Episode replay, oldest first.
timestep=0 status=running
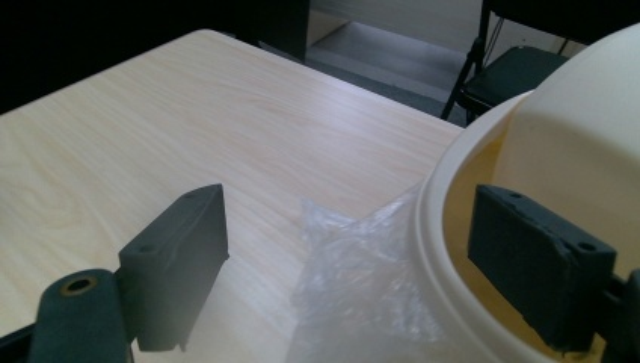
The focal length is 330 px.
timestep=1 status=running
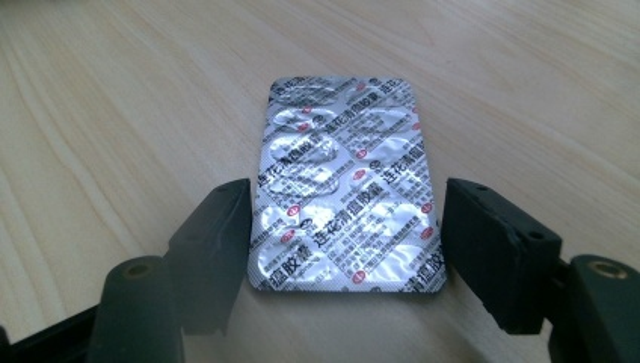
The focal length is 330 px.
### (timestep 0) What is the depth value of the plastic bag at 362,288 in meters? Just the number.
0.151

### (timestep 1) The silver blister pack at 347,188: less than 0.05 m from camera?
no

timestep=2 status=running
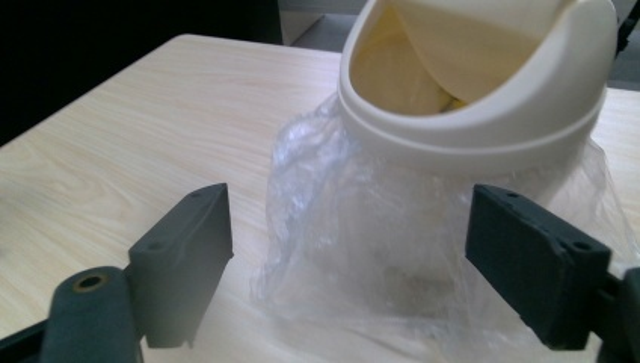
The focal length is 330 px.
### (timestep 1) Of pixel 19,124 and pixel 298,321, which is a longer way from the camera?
pixel 19,124

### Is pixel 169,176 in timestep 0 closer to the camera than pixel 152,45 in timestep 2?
yes

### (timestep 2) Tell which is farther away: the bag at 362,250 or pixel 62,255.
pixel 62,255

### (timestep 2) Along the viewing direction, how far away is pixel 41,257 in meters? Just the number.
0.314

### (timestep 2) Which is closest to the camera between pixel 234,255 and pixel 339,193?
pixel 339,193

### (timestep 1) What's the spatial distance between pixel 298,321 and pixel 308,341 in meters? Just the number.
0.006

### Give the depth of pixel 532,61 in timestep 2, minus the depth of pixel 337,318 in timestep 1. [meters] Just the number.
0.027

